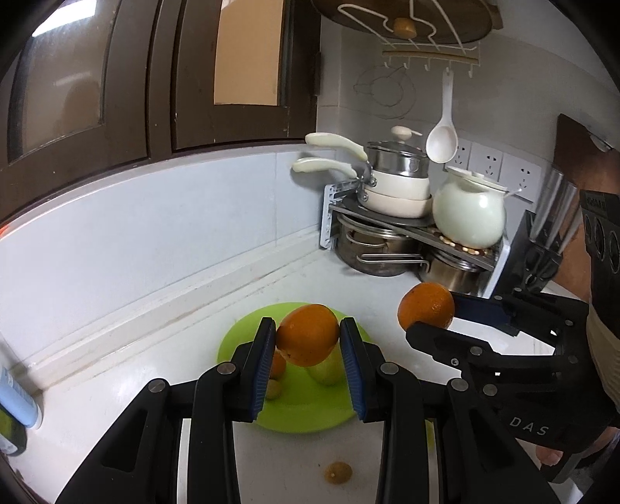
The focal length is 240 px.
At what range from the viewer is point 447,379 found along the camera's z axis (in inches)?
11.13

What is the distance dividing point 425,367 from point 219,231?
0.406 meters

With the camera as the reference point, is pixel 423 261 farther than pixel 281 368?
Yes

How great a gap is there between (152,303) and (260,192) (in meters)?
0.277

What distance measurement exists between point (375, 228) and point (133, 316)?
0.468 meters

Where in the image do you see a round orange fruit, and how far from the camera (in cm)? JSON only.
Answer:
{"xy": [308, 340], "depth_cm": 11.2}

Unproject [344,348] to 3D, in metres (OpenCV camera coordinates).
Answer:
(0.017, 0.040, 0.106)

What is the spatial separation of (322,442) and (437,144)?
1.799 feet

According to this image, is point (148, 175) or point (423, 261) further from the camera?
point (423, 261)

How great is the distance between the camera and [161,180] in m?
0.278

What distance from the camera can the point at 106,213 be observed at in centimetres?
23.1

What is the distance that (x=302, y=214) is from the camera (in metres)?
0.538

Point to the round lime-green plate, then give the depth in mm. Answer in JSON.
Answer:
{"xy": [306, 415], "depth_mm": 237}

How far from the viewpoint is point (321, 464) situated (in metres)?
0.193

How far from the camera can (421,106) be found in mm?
421

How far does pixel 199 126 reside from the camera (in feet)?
1.108

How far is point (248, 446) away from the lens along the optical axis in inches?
8.15

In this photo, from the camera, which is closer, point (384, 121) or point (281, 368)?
point (281, 368)

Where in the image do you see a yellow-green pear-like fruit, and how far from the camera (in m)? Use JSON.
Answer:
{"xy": [326, 370], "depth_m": 0.268}

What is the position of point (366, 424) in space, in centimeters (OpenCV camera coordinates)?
(7.2, 19.8, 23.6)
